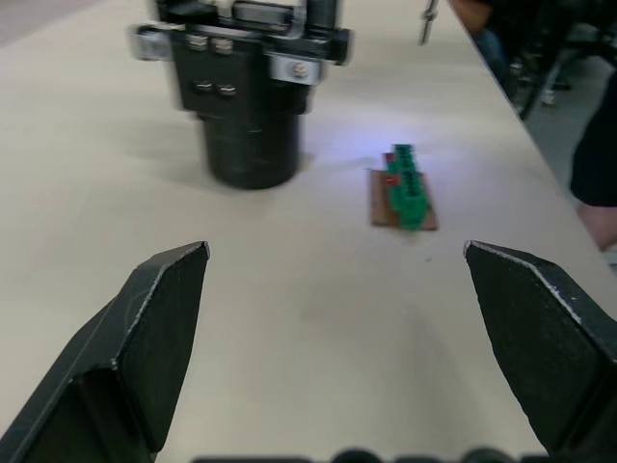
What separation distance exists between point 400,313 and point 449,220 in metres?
0.06

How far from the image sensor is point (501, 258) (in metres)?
0.09

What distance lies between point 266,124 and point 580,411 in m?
0.13

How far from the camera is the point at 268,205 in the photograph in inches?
6.82

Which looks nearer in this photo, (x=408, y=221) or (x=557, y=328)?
(x=557, y=328)

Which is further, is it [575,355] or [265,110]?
[265,110]

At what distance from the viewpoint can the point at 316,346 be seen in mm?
121

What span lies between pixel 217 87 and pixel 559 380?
13.7cm

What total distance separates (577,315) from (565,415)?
0.02 metres

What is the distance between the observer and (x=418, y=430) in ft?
0.34

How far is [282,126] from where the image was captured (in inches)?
6.40

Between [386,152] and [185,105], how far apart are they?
0.354 ft

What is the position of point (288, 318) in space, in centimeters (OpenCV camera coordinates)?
(-0.7, 3.0, 12.7)

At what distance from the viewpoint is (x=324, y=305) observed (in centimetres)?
13.3

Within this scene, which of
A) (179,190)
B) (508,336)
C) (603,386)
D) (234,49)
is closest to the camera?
(603,386)

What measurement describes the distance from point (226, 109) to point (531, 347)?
5.06 inches

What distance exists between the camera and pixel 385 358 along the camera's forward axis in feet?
0.39

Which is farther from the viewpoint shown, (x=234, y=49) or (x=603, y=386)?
(x=234, y=49)

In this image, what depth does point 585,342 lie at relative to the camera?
61mm

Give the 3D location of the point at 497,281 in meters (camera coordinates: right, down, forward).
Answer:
(0.043, 0.012, 0.087)

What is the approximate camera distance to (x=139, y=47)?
0.15m

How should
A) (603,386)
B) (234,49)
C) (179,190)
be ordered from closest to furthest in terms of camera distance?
(603,386) → (234,49) → (179,190)

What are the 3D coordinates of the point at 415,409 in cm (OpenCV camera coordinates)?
(3.1, 5.1, 10.8)
